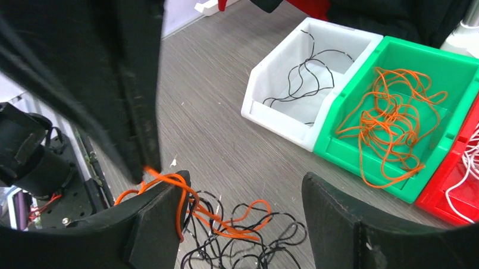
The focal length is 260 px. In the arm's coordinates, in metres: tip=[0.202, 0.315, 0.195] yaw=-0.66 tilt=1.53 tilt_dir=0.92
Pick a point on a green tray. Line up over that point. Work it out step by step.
Green tray: at (456, 71)
Going straight down, the gripper lands at: (274, 256)
Offset right in the image ≈ 0.238 m
Offset up in the image ≈ 0.180 m
Image right, in the arm's axes = (cos(yaw), sin(yaw)) = (cos(-0.66), sin(-0.66)) = (0.790, -0.613)
Image up, in the arm's axes = (-sin(yaw), cos(yaw)) = (0.613, 0.790)
Move = offset right * image right + offset up * image up = 0.238 * (0.790, -0.613) + 0.180 * (0.613, 0.790) = (0.298, -0.004) m
Goal = tip + move = (0.202, 0.315) + (0.298, -0.004) = (0.500, 0.311) m
Length of the move = sqrt(0.298^2 + (-0.004)^2) = 0.298 m
Lined up before the move (within 0.02 m)? 0.298 >= 0.02, so no
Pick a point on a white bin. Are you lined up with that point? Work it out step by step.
White bin: at (301, 124)
Going straight down, the gripper lands at: (274, 256)
Offset right in the image ≈ 0.049 m
Offset up in the image ≈ 0.144 m
Image right, in the arm's axes = (cos(yaw), sin(yaw)) = (cos(-0.66), sin(-0.66)) = (0.790, -0.613)
Image up, in the arm's axes = (-sin(yaw), cos(yaw)) = (0.613, 0.790)
Move = offset right * image right + offset up * image up = 0.049 * (0.790, -0.613) + 0.144 * (0.613, 0.790) = (0.127, 0.084) m
Goal = tip + move = (0.202, 0.315) + (0.127, 0.084) = (0.329, 0.399) m
Length of the move = sqrt(0.127^2 + 0.084^2) = 0.152 m
Lined up (within 0.02 m)? 0.152 >= 0.02, so no
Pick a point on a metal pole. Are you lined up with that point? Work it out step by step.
Metal pole: at (473, 19)
Going straight down, the gripper lands at: (274, 256)
Offset right in the image ≈ 0.300 m
Offset up in the image ≈ 0.274 m
Image right, in the arm's axes = (cos(yaw), sin(yaw)) = (cos(-0.66), sin(-0.66)) = (0.790, -0.613)
Image up, in the arm's axes = (-sin(yaw), cos(yaw)) = (0.613, 0.790)
Move = offset right * image right + offset up * image up = 0.300 * (0.790, -0.613) + 0.274 * (0.613, 0.790) = (0.405, 0.033) m
Goal = tip + move = (0.202, 0.315) + (0.405, 0.033) = (0.607, 0.348) m
Length of the move = sqrt(0.405^2 + 0.033^2) = 0.406 m
Lined up (within 0.02 m)? 0.406 >= 0.02, so no
